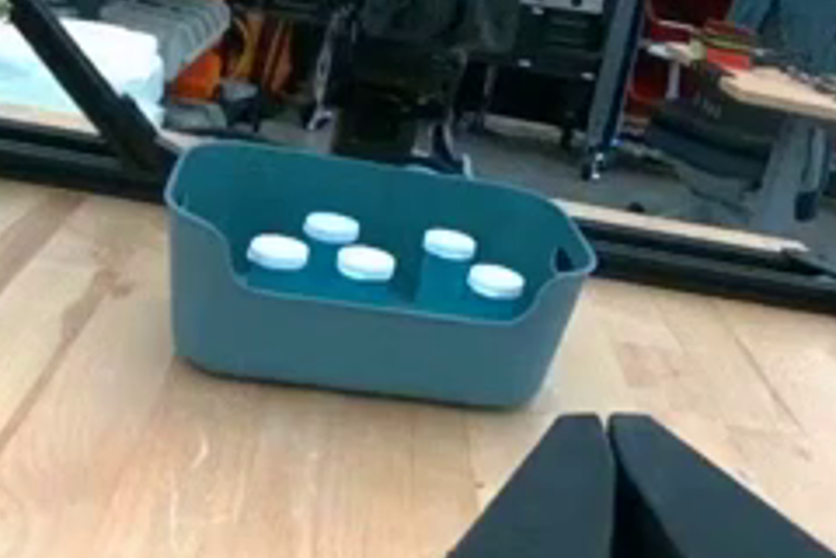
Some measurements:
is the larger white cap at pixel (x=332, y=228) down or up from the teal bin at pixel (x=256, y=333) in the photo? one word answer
up
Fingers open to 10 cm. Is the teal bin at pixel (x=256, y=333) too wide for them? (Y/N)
Y
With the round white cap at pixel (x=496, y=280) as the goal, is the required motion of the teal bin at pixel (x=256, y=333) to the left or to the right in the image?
right
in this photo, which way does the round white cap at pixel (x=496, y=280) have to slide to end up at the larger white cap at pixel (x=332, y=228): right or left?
left
